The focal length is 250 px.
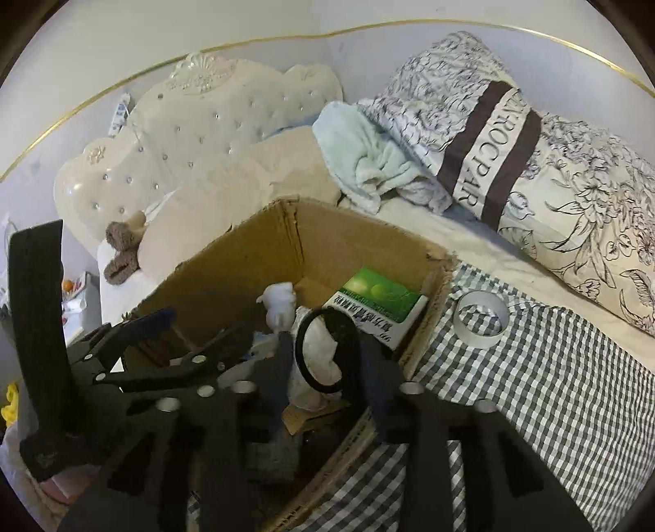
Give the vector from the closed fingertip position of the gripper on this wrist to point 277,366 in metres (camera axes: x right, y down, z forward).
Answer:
(-0.020, -0.003, -0.042)

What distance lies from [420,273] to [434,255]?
0.105 ft

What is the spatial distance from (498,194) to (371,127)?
33.1 centimetres

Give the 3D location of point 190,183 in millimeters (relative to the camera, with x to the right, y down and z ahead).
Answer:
(-307, -202, 476)

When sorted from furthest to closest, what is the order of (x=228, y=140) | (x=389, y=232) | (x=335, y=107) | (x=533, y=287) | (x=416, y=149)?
(x=228, y=140) → (x=335, y=107) → (x=416, y=149) → (x=533, y=287) → (x=389, y=232)

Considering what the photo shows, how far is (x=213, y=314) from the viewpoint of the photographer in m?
0.284

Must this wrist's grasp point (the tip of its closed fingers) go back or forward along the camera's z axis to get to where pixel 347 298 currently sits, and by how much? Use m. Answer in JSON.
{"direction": "forward", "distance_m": 0.140}

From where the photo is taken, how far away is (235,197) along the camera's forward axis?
0.448 m

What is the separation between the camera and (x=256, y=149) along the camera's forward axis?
557 mm

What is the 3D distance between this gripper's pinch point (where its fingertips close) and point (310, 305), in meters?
0.236

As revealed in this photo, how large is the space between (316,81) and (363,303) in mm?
1400

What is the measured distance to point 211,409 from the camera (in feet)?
0.200

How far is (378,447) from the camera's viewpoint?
8.66 inches

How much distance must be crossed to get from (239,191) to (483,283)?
0.471 metres

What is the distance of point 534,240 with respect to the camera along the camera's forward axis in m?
0.306

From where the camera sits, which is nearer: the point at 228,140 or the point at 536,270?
the point at 536,270

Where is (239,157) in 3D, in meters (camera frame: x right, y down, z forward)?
(-0.213, -0.282, 0.534)

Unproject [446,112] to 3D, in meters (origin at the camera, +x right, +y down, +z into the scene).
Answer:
(0.224, -0.308, 0.369)

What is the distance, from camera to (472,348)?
11.14 inches

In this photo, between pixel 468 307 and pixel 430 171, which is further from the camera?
pixel 430 171

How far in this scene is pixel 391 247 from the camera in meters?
0.253

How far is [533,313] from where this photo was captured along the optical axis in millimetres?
291

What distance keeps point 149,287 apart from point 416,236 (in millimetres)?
515

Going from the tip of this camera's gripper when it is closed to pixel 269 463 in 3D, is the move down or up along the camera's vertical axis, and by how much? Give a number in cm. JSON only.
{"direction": "down", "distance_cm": 13.7}

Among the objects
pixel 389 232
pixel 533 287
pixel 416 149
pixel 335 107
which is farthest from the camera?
pixel 335 107

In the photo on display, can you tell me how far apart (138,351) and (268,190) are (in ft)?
1.198

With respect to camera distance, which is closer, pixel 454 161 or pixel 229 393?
pixel 229 393
